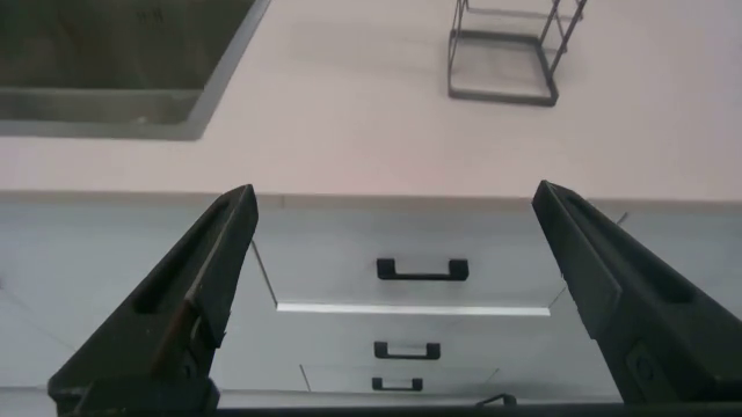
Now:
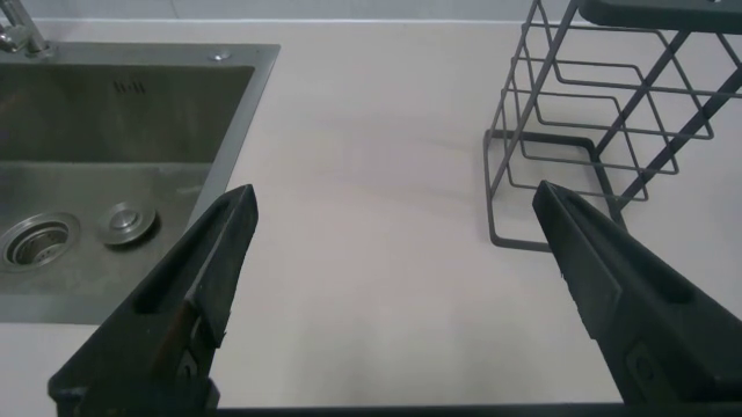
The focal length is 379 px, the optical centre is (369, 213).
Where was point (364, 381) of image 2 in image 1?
[345, 164]
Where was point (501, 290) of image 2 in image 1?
[454, 119]
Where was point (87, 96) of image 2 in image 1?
[112, 26]
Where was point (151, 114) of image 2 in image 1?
[167, 42]
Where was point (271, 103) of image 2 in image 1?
[273, 17]
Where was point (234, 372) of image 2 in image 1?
[245, 159]
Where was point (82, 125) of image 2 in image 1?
[106, 55]
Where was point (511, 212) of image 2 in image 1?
[468, 79]
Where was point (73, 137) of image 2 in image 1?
[97, 67]
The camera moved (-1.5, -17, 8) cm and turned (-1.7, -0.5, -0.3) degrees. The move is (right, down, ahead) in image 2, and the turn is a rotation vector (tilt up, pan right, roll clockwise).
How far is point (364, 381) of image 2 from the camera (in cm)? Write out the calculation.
Match in image 1: (345, 164)
Lens distortion: small
Without the rotation = (345, 164) rotated by (1.7, 0.5, 0.3) degrees = (349, 152)
Parallax in y = 152 − 381 = -229 px
Pixels from centre = 152 − 213 = -61 px
Depth = (focal length × move down − pixels from centre × move ahead) ÷ parallax = (379 × (-17) − (-61) × 8) ÷ (-229) = (-6443 − (-488)) ÷ (-229) = -5955 ÷ (-229) = 26.0 cm
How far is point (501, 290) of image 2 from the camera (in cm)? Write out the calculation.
Match in image 1: (454, 119)
Lens distortion: small
Without the rotation = (454, 119) rotated by (1.7, 0.5, 0.3) degrees = (459, 107)
Parallax in y = 107 − 290 = -183 px
Pixels from centre = 107 − 213 = -106 px
Depth = (focal length × move down − pixels from centre × move ahead) ÷ parallax = (379 × (-17) − (-106) × 8) ÷ (-183) = (-6443 − (-848)) ÷ (-183) = -5595 ÷ (-183) = 30.6 cm
